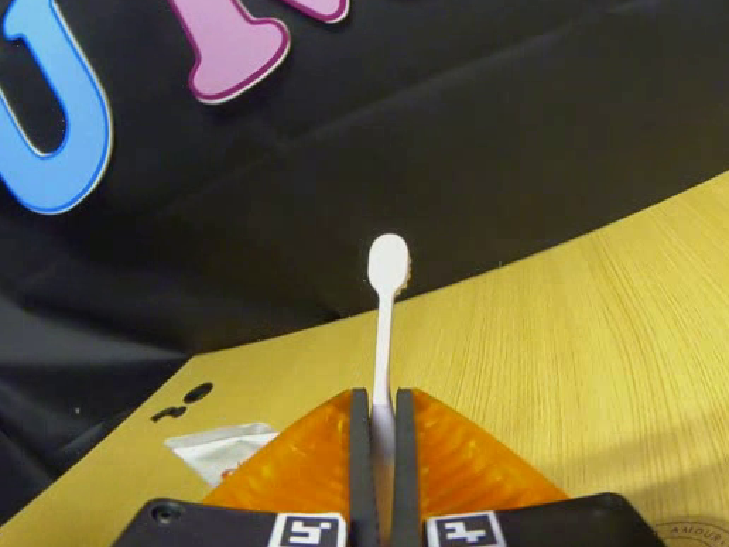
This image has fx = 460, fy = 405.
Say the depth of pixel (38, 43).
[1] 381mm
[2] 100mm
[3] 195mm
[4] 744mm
1

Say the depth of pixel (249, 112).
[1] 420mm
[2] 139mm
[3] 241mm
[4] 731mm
1

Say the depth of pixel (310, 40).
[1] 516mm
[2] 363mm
2

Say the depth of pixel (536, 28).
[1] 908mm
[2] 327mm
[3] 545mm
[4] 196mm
2

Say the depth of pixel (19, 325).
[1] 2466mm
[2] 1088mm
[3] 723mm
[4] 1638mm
3

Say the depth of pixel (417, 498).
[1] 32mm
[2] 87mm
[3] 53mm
2

